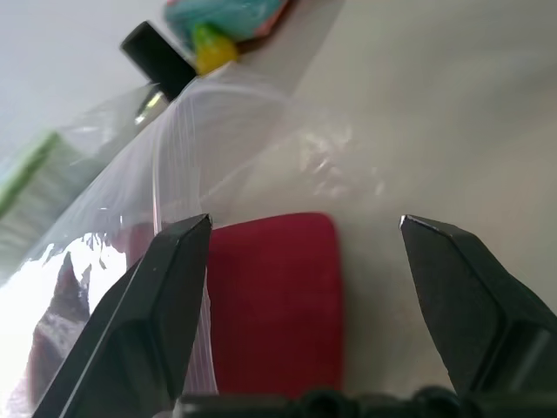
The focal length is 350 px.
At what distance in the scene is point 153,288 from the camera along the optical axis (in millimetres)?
63

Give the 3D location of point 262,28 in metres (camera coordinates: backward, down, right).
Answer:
(-0.391, -0.208, -0.016)

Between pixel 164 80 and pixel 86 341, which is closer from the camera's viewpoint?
pixel 86 341

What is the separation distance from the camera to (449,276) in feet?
0.251

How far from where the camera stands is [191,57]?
460mm

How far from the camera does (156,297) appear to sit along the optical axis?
0.062 metres

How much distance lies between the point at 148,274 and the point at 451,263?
0.214 feet

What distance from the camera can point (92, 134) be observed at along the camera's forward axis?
1.378ft

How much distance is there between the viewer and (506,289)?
64 millimetres

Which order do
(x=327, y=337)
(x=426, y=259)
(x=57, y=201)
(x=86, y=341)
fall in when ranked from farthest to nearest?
(x=57, y=201) > (x=327, y=337) > (x=426, y=259) > (x=86, y=341)

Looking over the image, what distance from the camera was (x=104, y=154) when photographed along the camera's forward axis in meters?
0.406

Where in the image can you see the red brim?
(278,296)

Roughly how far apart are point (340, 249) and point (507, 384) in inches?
4.65

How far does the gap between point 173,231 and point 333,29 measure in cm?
31.8

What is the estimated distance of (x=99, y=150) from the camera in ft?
1.338

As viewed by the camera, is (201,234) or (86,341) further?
(201,234)

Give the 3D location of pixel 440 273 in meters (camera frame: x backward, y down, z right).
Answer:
(-0.080, 0.016, 0.039)

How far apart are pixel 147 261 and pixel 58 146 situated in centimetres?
38.3
